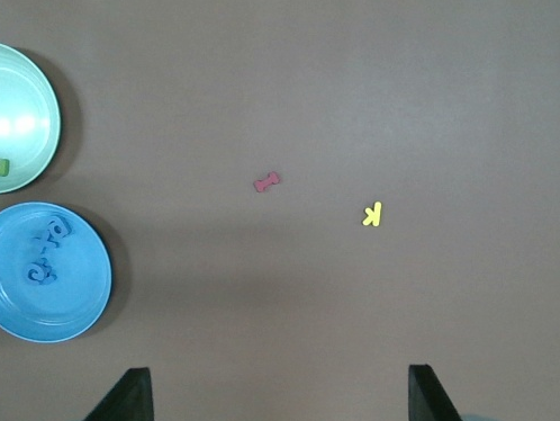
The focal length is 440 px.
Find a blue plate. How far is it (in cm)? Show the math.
Position in the image: (39, 259)
Edges: (40, 203), (40, 341)
Apparent size = 341 - 203 = 138 px
Actual size ~ 19.7 cm
Depth = focal length * actual size / apparent size = 440 * 19.7 / 138 = 62.8 cm
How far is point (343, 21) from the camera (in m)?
0.57
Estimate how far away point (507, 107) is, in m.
0.57
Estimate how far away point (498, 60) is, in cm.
56.7
